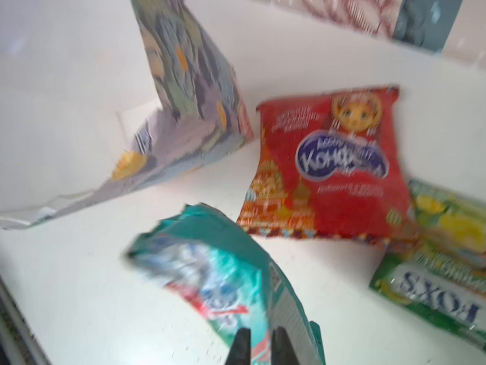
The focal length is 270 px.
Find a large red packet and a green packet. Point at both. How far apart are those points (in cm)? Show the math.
Large red packet: pixel (327, 186), depth ≈ 34.0 cm
Green packet: pixel (451, 277), depth ≈ 29.3 cm
Offset across the image ≈ 15.2 cm
Depth offset = 34.0 - 29.3 = 4.7 cm
Total distance = √(offset across the image² + depth offset²) = √(15.2² + 4.7²) = 15.9 cm
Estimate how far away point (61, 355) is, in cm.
36.8
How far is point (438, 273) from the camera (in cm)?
29.8
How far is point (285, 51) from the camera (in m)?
0.540
